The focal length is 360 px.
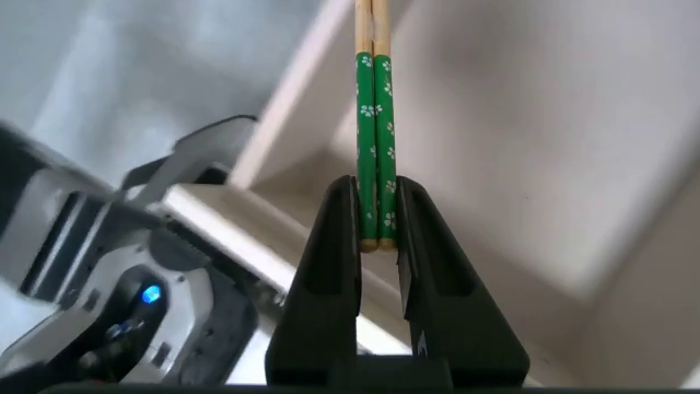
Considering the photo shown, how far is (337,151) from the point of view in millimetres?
416

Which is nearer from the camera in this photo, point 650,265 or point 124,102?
point 650,265

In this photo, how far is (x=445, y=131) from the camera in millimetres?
391

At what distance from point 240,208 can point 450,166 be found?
22.8cm

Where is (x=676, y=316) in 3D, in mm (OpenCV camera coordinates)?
(242, 89, 262)

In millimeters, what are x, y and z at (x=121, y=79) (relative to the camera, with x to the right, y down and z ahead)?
(-614, -317, 967)

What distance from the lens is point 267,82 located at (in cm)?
88.2

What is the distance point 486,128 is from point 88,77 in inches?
43.17

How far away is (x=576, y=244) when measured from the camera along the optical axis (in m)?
0.366

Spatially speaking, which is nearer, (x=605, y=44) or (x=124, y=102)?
(x=605, y=44)

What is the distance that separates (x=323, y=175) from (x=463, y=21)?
0.226m

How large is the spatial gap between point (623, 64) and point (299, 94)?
32.6 cm

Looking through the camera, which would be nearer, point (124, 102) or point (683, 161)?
point (683, 161)

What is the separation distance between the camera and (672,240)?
1.014 ft

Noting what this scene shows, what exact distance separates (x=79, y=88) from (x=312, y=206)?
1000mm

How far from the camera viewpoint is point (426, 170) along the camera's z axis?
396mm

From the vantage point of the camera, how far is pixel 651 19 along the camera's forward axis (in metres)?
0.348

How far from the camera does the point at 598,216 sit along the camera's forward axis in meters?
0.361

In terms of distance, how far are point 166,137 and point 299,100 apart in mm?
809

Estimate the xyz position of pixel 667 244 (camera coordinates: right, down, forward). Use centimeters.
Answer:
(28.0, 4.2, 31.1)

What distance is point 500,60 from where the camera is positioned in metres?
0.376
